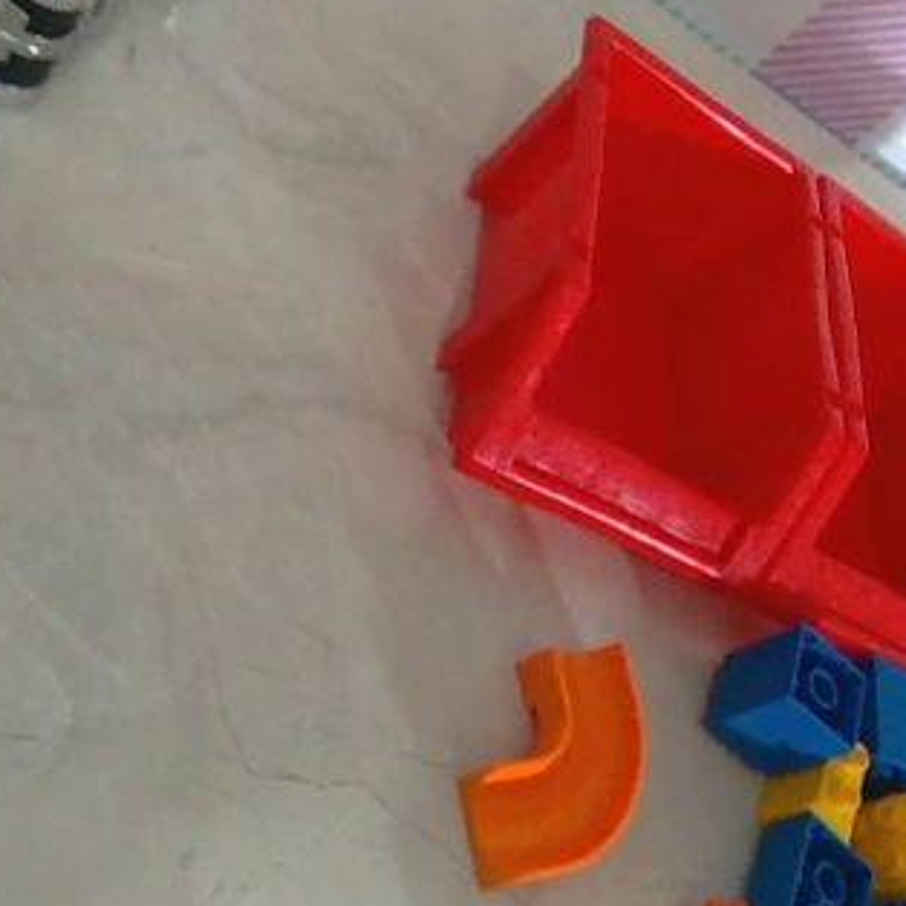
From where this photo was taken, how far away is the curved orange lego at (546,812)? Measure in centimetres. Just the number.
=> 32.8
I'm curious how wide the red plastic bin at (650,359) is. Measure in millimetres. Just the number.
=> 176
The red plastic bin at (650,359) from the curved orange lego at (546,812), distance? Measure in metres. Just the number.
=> 0.203
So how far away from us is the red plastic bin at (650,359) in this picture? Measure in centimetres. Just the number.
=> 47.0
